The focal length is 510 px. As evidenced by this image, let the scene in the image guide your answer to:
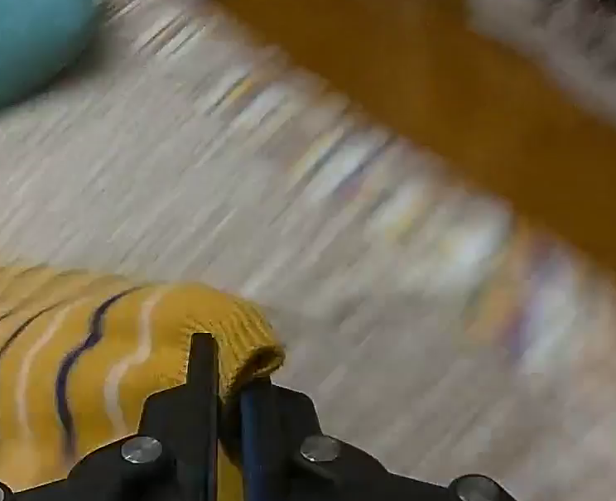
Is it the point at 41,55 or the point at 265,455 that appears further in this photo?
the point at 41,55

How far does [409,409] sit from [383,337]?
0.124ft

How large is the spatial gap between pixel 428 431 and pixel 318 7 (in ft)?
6.432

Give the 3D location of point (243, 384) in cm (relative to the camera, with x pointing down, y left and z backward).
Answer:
(2.9, 1.3, -10.5)

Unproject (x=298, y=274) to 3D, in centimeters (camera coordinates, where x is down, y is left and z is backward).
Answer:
(1.2, 0.5, -26.2)

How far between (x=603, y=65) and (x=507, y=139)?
39.6 cm

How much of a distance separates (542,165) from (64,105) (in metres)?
1.025

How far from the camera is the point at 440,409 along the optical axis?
201 mm

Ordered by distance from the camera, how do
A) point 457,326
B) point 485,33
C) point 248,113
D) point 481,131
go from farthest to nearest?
point 485,33, point 481,131, point 248,113, point 457,326

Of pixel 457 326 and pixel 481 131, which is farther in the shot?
pixel 481 131

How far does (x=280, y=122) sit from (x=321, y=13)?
65.86 inches

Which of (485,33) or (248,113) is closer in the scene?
(248,113)

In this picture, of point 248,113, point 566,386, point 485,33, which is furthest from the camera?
point 485,33

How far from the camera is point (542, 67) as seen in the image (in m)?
1.356

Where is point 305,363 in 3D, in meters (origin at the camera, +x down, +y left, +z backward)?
(0.051, 0.000, -0.225)

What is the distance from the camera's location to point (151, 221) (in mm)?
301

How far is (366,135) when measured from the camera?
0.330 m

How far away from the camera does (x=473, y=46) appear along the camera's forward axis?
148.4 cm

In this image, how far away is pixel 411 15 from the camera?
169.6 centimetres

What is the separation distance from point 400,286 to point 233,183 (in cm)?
13.0

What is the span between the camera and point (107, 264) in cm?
28.3

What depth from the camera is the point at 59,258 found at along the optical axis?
0.960 feet

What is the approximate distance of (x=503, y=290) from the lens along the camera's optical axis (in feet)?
0.770
